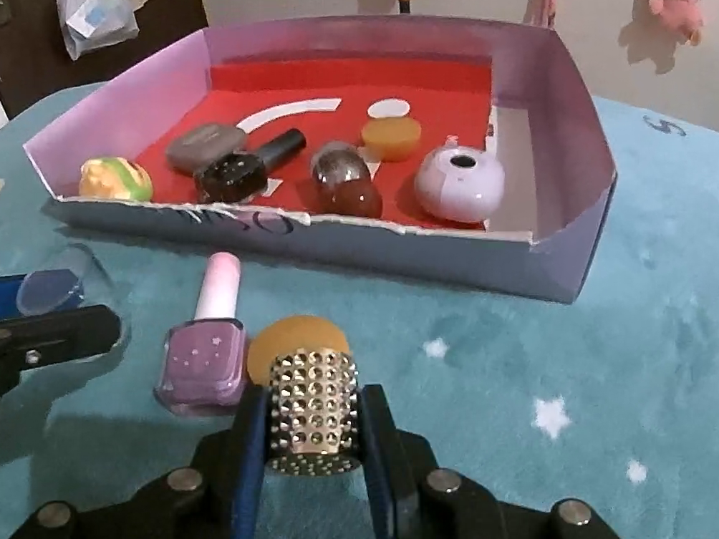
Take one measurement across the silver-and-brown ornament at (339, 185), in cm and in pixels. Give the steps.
Actual size ≈ 2.9 cm
Endpoints: (318, 195), (370, 173)
Size in the image = sqrt((370 - 318)^2 + (195 - 173)^2) = 56 px
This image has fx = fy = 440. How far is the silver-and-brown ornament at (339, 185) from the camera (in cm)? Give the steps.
Depth = focal length * actual size / size in the image = 440 * 2.9 / 56 = 22.8 cm
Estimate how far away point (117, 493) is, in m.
0.142
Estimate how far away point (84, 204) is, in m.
0.221
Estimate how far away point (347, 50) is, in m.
0.329
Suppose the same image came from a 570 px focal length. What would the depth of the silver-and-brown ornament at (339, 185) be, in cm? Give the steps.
Depth = focal length * actual size / size in the image = 570 * 2.9 / 56 = 29.5 cm
